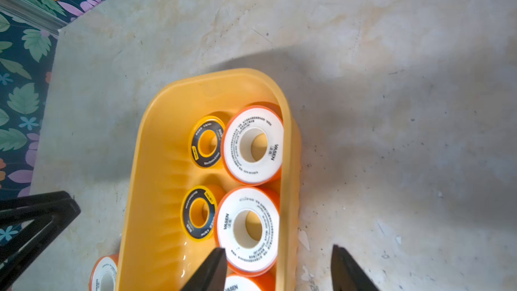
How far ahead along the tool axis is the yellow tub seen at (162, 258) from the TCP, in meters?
0.068 meters
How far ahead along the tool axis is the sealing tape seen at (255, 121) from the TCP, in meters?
0.111 meters
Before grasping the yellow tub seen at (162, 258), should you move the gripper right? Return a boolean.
false
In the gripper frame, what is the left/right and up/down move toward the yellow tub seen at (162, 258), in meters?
0.115 meters to the left, 0.096 meters down
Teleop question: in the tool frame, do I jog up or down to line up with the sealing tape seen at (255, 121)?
up
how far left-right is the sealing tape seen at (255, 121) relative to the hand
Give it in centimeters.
1.6 centimeters to the left
